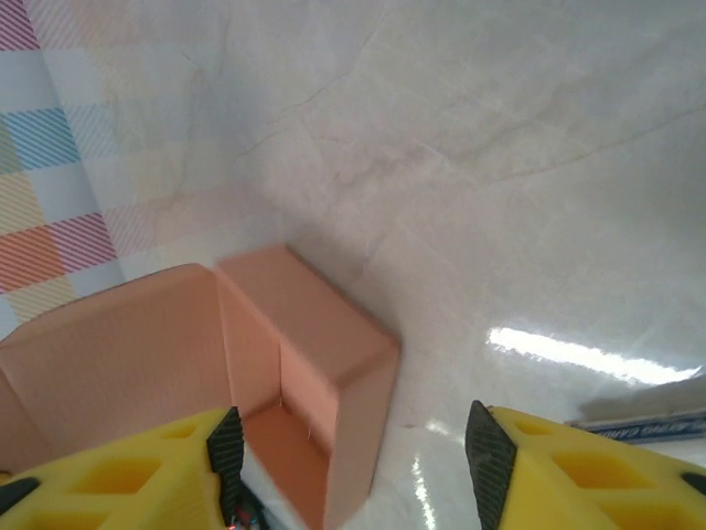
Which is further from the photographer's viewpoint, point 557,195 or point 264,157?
point 264,157

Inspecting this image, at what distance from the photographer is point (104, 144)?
0.523 meters

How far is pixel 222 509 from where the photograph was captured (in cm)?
8.1

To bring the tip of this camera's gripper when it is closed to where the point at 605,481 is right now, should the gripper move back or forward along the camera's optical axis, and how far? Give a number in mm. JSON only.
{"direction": "back", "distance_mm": 24}

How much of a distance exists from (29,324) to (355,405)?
0.148 metres

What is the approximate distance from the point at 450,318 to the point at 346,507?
6.10 inches

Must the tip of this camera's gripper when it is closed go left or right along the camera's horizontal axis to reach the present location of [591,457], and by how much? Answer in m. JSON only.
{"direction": "right", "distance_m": 0.038}

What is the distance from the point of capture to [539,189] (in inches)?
4.91

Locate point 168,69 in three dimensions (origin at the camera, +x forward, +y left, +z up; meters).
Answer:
(0.300, 0.125, 0.138)

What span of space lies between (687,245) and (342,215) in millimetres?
132

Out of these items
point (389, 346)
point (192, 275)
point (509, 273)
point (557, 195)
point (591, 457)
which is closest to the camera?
point (591, 457)

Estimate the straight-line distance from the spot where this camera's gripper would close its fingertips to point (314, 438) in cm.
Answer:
23.8

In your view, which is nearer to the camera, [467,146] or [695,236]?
[695,236]

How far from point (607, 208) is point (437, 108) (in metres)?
0.061

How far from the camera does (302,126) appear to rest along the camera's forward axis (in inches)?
7.95

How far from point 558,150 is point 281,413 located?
0.921 feet

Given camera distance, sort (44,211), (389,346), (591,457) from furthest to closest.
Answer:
(44,211) → (389,346) → (591,457)

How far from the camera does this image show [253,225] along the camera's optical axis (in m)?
0.279

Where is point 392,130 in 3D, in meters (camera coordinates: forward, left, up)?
(0.161, -0.016, 0.050)

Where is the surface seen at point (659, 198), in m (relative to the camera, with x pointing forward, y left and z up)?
(0.103, -0.075, 0.016)

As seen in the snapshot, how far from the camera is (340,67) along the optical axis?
170 millimetres

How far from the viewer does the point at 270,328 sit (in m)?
0.202

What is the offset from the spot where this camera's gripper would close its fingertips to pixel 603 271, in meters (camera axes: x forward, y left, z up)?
(0.026, -0.069, 0.034)

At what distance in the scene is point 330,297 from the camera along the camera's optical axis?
0.720ft

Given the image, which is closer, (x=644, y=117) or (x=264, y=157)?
(x=644, y=117)

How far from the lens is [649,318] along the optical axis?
11.4cm

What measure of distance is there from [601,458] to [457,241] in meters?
0.095
